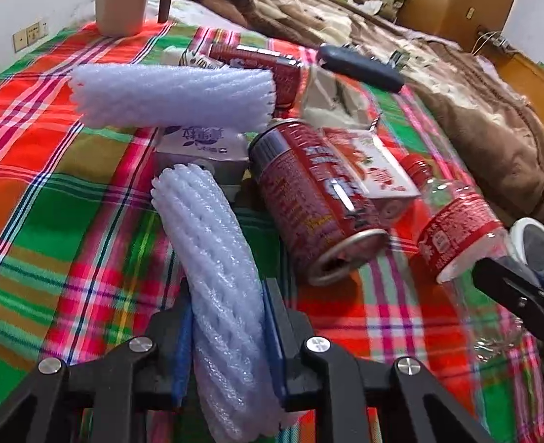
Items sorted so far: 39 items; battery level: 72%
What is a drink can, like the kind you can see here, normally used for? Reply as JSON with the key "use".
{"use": "holding a drink"}

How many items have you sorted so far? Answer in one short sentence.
I have sorted 39 items so far.

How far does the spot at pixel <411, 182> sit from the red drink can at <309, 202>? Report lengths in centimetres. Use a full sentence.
The distance from the red drink can at <309, 202> to the spot at pixel <411, 182> is 9.8 centimetres.

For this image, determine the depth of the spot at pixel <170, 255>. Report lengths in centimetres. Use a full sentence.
The z-distance from the camera to the spot at pixel <170, 255> is 14.9 centimetres.

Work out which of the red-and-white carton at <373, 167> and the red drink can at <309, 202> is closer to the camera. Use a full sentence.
Between the red-and-white carton at <373, 167> and the red drink can at <309, 202>, the one closer to the camera is the red drink can.

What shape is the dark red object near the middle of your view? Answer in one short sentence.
It is a cylinder.

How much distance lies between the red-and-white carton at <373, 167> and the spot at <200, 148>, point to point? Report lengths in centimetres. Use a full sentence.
Measured in 3D, the distance from the red-and-white carton at <373, 167> to the spot at <200, 148> is 11.3 centimetres.

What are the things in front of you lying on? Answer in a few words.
A colourful striped cloth

